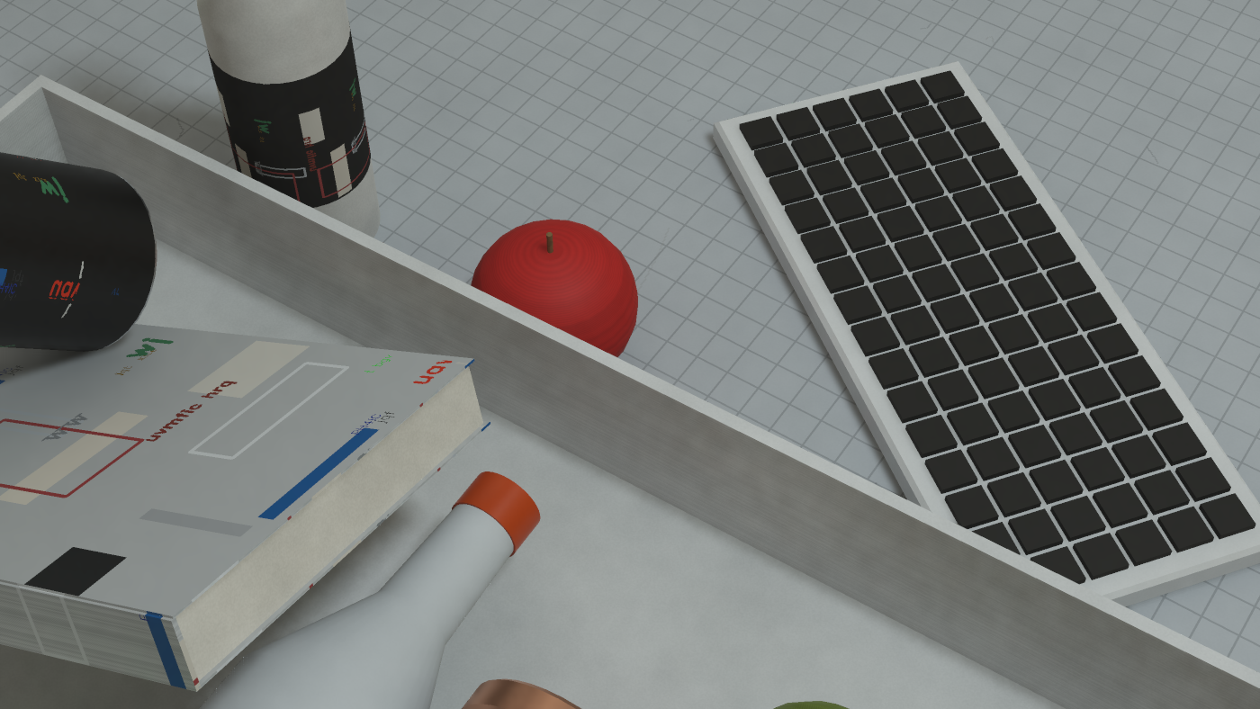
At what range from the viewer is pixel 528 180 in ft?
2.908

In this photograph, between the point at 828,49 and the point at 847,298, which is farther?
the point at 828,49

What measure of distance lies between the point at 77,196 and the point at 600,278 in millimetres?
209

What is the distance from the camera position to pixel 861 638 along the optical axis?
0.725m

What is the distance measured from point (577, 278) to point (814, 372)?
4.75 inches

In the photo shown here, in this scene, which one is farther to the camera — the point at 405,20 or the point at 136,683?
the point at 405,20

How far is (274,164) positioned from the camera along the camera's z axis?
2.622 feet

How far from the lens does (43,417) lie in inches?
27.59

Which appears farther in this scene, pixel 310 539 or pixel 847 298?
pixel 847 298

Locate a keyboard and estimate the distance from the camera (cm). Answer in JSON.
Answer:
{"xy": [988, 337], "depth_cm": 80.2}

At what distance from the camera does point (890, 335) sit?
80.3cm

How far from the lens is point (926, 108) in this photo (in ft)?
2.923

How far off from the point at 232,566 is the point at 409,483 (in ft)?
0.297

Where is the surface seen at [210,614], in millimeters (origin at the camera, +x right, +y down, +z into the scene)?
(-130, 80, 572)

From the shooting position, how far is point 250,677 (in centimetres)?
63.6

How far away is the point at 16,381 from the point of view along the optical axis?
0.736m

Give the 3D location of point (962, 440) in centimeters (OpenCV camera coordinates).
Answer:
(13.8, 3.6, 76.8)

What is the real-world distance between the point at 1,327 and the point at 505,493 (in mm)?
196
